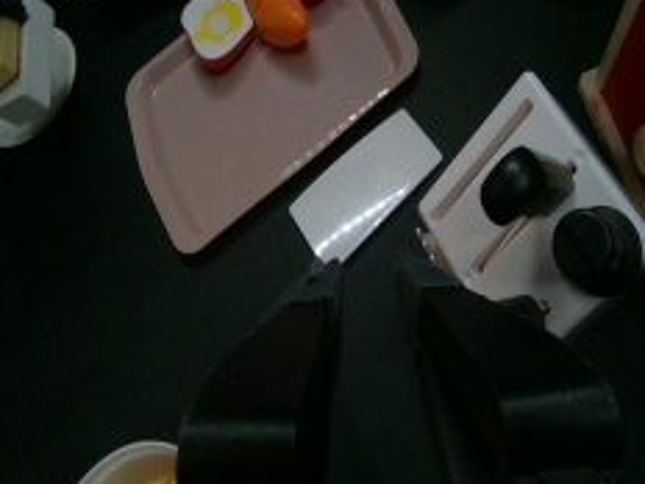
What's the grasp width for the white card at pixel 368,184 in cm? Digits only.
6
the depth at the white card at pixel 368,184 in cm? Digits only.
33
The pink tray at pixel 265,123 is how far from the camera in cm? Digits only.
36
